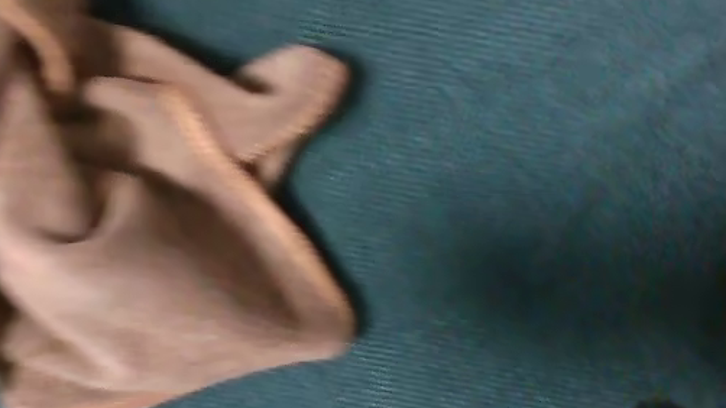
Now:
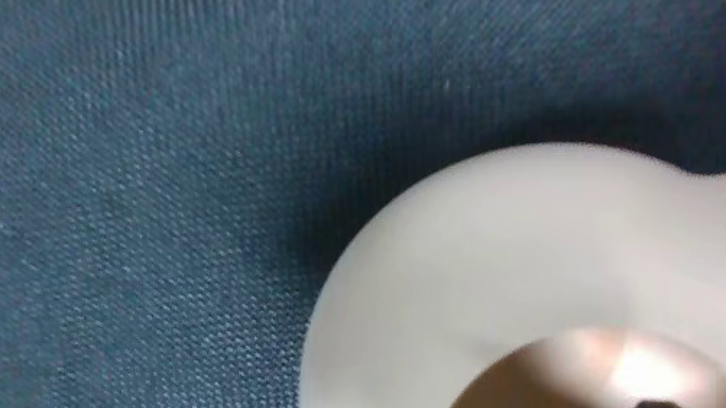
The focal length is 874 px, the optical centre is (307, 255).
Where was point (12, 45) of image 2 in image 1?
out of view
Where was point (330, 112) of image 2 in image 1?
out of view
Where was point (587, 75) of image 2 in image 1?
out of view
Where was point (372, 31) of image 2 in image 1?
out of view
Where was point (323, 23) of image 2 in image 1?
out of view
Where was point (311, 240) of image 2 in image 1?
out of view
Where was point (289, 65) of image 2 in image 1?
out of view
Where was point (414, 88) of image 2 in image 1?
out of view
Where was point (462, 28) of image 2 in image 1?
out of view
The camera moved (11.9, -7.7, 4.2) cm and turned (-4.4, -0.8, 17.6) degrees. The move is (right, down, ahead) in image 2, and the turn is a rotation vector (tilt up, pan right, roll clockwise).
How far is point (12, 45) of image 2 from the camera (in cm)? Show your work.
Same point in image 1: out of view, so can't triangulate
Depth ≈ 17.2 cm
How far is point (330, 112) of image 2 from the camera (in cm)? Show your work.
Same point in image 1: out of view, so can't triangulate
Depth ≈ 17.3 cm
